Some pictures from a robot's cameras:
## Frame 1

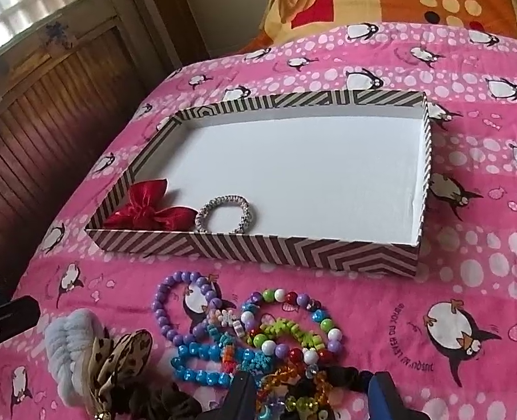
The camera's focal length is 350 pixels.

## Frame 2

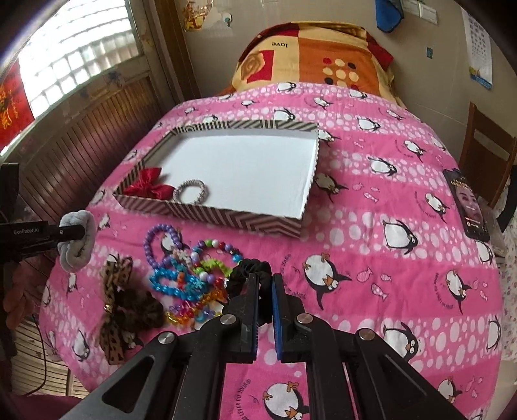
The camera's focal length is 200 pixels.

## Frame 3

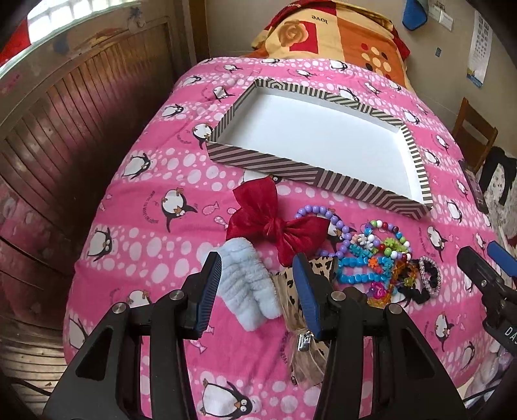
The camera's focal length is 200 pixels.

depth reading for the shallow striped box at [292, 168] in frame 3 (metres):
0.233
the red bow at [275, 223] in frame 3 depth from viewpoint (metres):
0.201
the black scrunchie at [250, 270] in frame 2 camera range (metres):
0.124
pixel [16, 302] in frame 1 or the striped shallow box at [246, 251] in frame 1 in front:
pixel [16, 302] in frame 1
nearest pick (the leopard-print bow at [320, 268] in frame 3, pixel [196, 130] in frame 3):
leopard-print bow at [320, 268] in frame 3
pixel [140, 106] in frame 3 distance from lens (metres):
0.445
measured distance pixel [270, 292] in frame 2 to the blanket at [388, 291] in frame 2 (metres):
0.150
